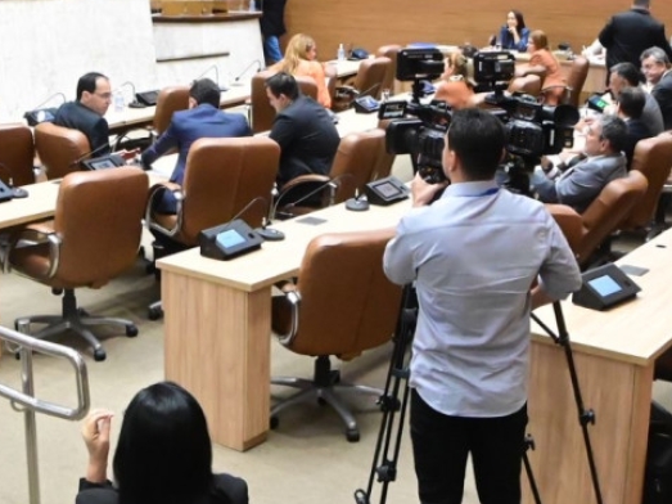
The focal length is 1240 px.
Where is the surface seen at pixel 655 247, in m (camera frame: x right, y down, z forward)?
(1.41, -0.02, 5.56)

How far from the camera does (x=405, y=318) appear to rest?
3702mm

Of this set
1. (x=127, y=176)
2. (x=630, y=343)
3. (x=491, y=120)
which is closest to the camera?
(x=491, y=120)

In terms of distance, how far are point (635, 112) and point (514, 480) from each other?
468cm

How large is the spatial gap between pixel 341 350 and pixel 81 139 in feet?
8.01

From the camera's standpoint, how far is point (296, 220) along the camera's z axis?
5820mm

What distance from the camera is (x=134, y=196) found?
19.3ft

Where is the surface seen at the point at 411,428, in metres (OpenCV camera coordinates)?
(0.21, 0.49, 3.52)

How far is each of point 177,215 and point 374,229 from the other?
1591 mm

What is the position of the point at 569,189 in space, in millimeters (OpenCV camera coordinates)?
(1186, -318, 6378)

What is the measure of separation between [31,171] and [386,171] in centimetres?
232

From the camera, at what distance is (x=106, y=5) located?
515 inches

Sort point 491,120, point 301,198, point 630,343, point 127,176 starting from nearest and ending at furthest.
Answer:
point 491,120
point 630,343
point 127,176
point 301,198

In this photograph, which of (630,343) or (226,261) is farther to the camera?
(226,261)

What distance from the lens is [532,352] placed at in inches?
166

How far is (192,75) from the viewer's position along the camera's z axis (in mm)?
14474

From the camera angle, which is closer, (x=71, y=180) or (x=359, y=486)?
(x=359, y=486)

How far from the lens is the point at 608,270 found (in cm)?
476

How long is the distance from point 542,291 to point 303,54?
21.1ft

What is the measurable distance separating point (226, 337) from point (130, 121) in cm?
421

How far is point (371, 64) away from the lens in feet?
38.4

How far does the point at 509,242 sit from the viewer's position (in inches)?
129
